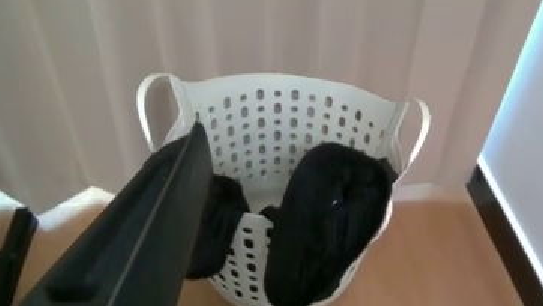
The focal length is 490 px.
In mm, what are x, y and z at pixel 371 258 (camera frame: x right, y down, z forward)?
(218, 230, 1045)

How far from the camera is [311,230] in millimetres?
673

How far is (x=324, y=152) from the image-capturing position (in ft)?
2.357

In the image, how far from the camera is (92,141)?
1072mm

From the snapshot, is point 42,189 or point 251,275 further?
point 42,189

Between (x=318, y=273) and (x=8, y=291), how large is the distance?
2.141 feet

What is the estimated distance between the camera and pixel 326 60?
0.943 m

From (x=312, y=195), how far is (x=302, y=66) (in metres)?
0.356

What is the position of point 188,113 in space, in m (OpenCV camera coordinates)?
(-0.142, -0.070, 0.909)

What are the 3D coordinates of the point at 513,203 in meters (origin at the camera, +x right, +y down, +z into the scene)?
(0.526, 0.109, 0.998)

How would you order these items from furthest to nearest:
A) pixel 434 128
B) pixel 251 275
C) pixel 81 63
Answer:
1. pixel 434 128
2. pixel 81 63
3. pixel 251 275

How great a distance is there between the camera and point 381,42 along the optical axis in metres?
0.909

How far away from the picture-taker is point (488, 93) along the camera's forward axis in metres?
0.977

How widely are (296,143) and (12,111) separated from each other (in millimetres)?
526

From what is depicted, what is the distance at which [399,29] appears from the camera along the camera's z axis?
2.902 feet

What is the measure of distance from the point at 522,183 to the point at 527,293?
22.9 centimetres

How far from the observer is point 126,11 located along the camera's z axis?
0.860m

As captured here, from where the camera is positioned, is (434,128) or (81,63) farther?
(434,128)

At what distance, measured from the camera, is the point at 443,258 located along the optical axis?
1.045 m

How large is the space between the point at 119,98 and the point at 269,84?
0.905 ft

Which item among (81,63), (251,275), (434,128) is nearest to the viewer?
(251,275)

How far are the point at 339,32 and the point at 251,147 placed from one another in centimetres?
31.8

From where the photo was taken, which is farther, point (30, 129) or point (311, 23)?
point (30, 129)
